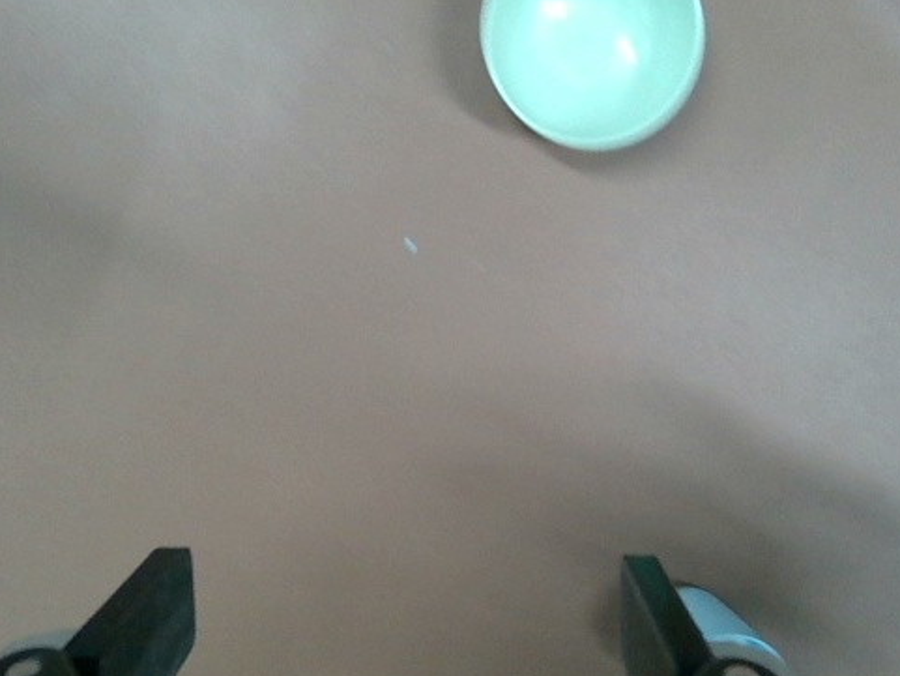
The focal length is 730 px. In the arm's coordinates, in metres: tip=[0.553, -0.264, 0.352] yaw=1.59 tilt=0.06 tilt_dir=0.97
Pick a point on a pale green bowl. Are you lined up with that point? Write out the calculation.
Pale green bowl: at (592, 30)
Spot straight below the gripper: (414, 345)
Offset right in the image ~ 0.122 m
Offset up in the image ~ 0.210 m
Image right, in the arm's axes = (cos(yaw), sin(yaw)) = (cos(1.59), sin(1.59)) = (-0.019, 1.000)
Image up, in the arm's axes = (-sin(yaw), cos(yaw)) = (-1.000, -0.019)
Move = offset right * image right + offset up * image up = 0.122 * (-0.019, 1.000) + 0.210 * (-1.000, -0.019) = (-0.212, 0.118) m
New position = tip + move = (0.553, -0.264) + (-0.212, 0.118) = (0.341, -0.146) m
Distance to move = sqrt((-0.212)**2 + 0.118**2) = 0.243 m
Lined up (within 0.02 m)? 0.243 >= 0.02, so no
